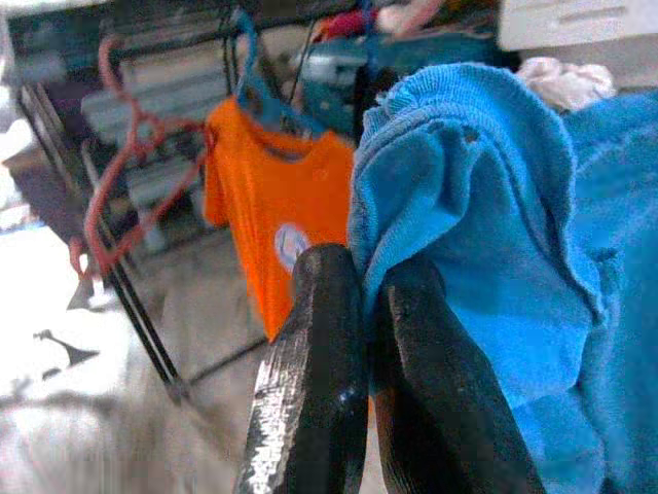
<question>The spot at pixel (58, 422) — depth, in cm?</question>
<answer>about 100.4 cm</answer>
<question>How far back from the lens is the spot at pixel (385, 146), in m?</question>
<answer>about 0.079 m</answer>
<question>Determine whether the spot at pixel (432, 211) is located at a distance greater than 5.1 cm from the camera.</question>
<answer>yes</answer>
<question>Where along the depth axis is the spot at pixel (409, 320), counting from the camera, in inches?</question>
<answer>about 2.7 in</answer>
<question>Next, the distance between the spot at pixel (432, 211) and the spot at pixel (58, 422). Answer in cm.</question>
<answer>about 122.8 cm</answer>
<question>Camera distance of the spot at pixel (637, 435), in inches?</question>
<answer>about 4.4 in</answer>
